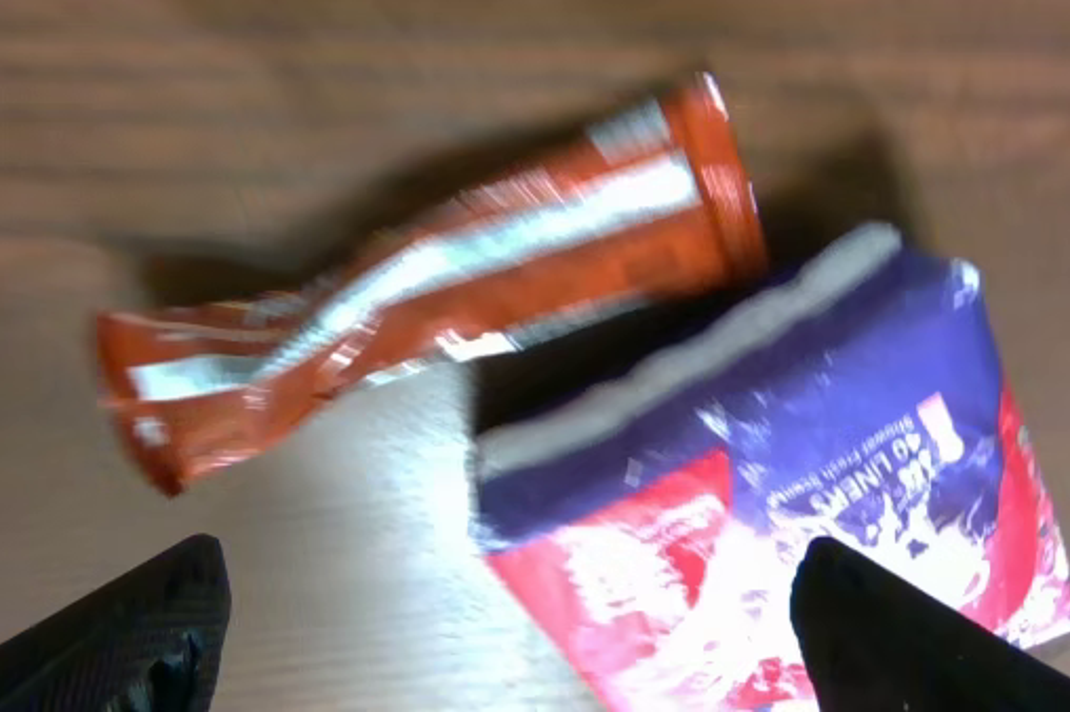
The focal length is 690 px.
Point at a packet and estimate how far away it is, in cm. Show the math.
Position in the image: (811, 424)
Edge pixels: (502, 577), (1018, 414)
Size in the image = √((1018 − 502)² + (577 − 414)²) = 541 px
Real size ≈ 12.9 cm
Depth = focal length × real size / size in the image = 690 × 12.9 / 541 = 16.5 cm
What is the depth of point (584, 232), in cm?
16.9
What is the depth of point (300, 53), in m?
0.17
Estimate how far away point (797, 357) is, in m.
0.15
